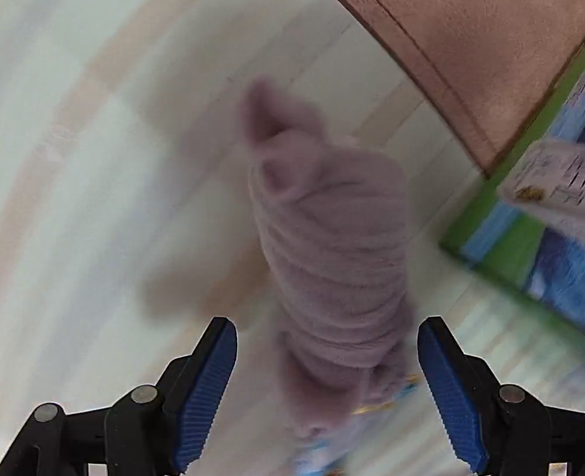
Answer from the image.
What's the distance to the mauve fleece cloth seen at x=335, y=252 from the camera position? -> 3.4 inches
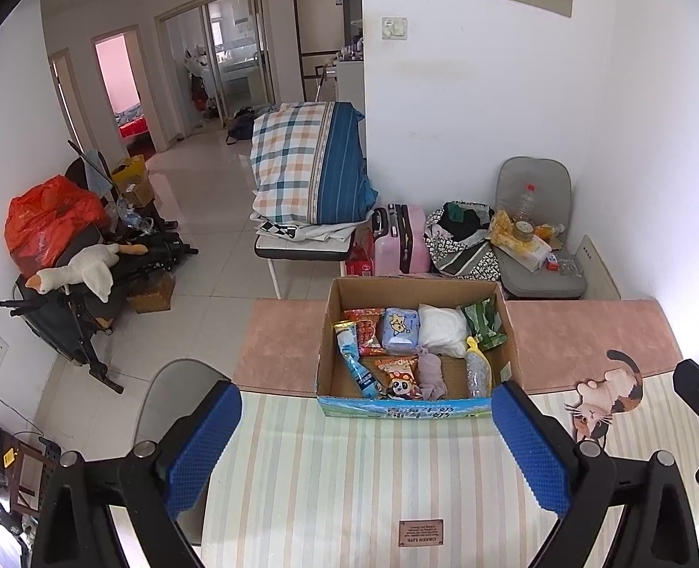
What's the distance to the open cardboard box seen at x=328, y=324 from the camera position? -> 23.1 inches
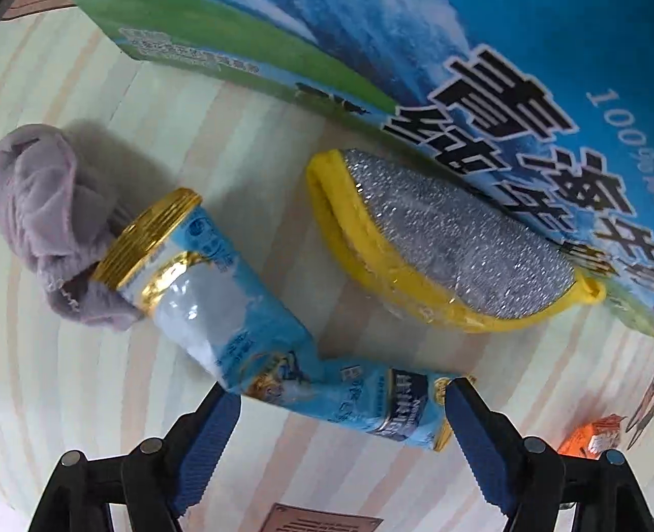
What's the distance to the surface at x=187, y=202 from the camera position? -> 3.1 inches
